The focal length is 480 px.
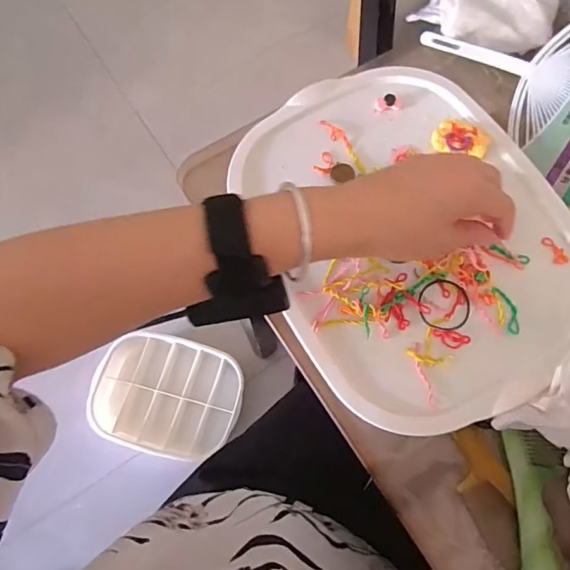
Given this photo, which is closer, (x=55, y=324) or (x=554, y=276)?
(x=55, y=324)

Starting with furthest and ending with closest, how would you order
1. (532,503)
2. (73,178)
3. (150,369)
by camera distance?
(73,178) → (150,369) → (532,503)

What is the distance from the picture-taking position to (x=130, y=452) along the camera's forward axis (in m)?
1.101

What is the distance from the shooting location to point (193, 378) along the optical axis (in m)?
1.115

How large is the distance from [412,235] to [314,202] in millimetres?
70

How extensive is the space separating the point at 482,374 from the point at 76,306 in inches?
10.95

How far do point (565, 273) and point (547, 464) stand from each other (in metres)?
0.147

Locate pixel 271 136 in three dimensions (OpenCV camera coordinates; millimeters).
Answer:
(-11, -133, 430)

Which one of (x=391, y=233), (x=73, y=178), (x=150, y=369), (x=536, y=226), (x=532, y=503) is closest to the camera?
(x=391, y=233)

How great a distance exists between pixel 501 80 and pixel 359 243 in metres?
0.303

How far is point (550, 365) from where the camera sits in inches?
13.30

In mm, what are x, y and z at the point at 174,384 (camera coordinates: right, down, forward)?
(-249, 228, 1113)

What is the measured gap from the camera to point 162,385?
3.651 feet

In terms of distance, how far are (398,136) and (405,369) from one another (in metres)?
0.212

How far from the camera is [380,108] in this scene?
0.432 m

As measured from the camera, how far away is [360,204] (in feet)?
0.914

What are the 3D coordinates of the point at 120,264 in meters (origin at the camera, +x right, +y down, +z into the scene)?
(-0.093, -0.011, 0.279)

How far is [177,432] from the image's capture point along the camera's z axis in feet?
3.536

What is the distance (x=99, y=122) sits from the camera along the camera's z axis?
1805 millimetres

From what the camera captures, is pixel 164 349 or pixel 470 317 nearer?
pixel 470 317

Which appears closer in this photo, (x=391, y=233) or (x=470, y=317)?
(x=391, y=233)

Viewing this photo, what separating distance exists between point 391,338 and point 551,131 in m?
0.238

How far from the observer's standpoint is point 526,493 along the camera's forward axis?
33.3 centimetres
